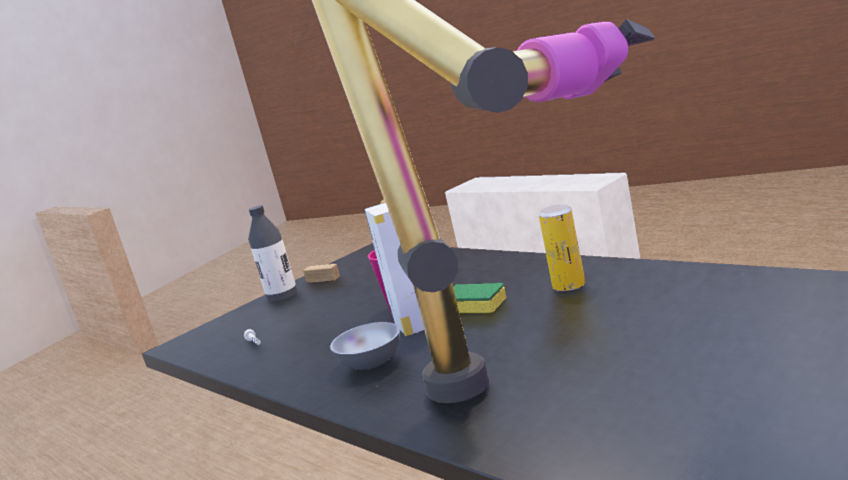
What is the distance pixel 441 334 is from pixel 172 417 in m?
2.496

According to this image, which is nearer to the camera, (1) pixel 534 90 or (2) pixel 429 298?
(1) pixel 534 90

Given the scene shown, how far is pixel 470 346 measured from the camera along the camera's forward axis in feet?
3.544

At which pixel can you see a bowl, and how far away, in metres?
[364,342], 1.143 metres

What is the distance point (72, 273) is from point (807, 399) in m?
4.202

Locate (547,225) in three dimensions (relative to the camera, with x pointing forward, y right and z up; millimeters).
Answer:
(1161, 193, 23)

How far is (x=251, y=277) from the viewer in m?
4.889

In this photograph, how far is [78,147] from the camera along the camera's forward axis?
15.498 ft

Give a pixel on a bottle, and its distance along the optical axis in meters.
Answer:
(270,256), 1.480 meters

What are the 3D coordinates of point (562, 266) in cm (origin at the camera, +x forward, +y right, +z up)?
(117.4, 21.8, -4.2)

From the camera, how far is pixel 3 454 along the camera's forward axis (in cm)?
313.0

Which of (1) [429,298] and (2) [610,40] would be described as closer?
(2) [610,40]

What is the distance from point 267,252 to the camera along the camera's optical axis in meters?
1.477

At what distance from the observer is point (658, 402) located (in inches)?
32.48

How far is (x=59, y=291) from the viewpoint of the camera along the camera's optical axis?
14.938ft

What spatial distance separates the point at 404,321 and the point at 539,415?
357mm

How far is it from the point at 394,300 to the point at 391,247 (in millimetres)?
91

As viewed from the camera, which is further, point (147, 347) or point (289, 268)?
point (147, 347)

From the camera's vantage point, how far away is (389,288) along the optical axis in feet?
3.873
